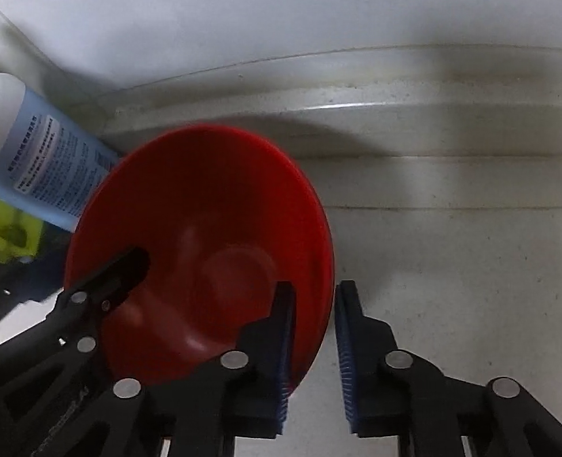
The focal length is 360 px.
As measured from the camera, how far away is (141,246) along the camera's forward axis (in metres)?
0.16

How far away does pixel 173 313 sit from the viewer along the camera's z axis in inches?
6.22

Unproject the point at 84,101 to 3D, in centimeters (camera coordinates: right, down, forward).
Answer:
(-12.1, -7.3, 18.2)

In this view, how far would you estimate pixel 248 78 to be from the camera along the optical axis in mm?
148

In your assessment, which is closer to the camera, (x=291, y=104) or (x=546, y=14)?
(x=546, y=14)

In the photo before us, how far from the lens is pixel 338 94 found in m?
0.14

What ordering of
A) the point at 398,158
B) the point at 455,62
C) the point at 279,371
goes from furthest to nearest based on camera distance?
the point at 398,158 → the point at 455,62 → the point at 279,371

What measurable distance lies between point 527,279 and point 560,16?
0.357 feet

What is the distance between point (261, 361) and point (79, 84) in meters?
0.18

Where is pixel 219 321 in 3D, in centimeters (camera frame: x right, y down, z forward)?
(-2.9, 4.3, 15.9)

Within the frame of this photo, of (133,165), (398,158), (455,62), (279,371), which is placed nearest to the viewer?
(279,371)

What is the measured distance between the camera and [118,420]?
61mm

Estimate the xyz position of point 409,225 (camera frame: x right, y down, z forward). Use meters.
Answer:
(0.057, -0.001, 0.153)

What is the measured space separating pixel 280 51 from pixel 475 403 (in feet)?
0.46

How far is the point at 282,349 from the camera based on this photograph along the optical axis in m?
0.09

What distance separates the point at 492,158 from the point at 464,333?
8.4cm

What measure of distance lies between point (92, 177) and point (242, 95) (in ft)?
0.31

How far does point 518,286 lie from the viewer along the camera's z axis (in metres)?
0.13

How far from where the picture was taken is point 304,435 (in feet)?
0.46

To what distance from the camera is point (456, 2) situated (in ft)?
0.30

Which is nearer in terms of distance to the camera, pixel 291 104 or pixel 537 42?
pixel 537 42

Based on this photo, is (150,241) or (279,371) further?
(150,241)

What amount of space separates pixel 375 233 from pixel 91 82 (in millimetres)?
171
